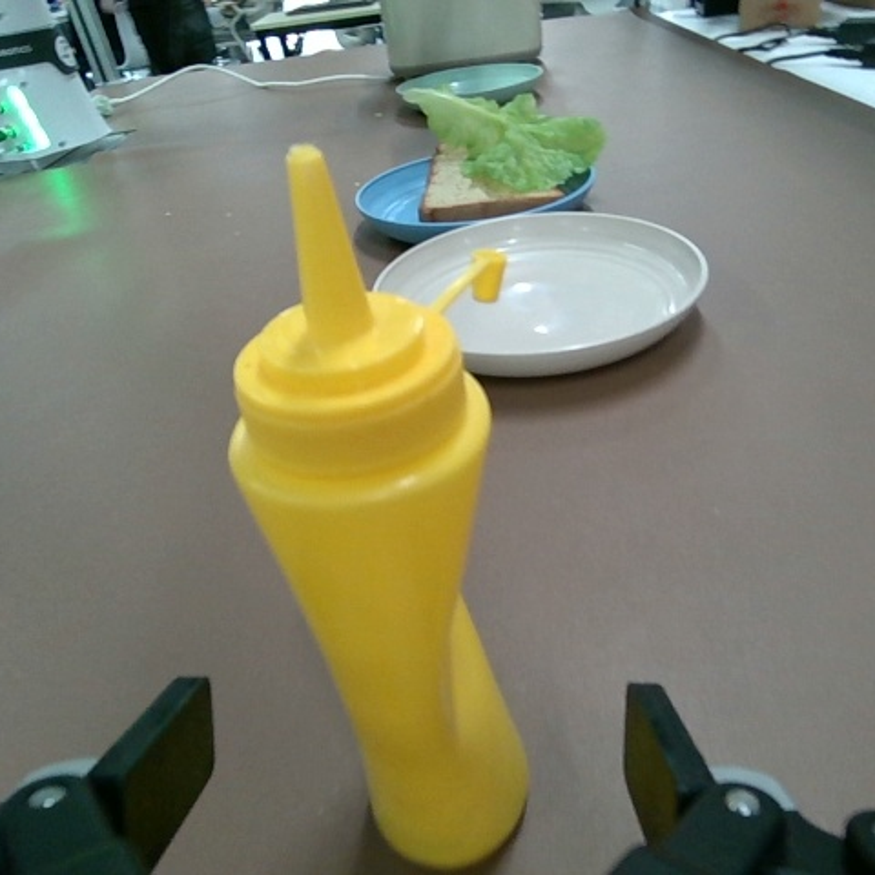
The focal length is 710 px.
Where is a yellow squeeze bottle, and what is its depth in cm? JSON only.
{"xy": [363, 429], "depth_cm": 10.4}
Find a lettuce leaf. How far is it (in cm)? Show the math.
Location: (525, 150)
Opposite edges: (438, 137), (601, 146)
Size in pixels = sqrt((601 - 438)^2 + (146 - 137)^2) = 163 px
Actual size: about 14.2 cm
Depth = focal length * actual size / size in pixels = 710 * 14.2 / 163 = 61.9 cm
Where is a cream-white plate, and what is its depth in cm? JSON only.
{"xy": [598, 283], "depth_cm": 44.6}
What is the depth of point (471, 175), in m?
0.586
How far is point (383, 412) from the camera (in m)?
0.104
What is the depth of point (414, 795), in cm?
17.1
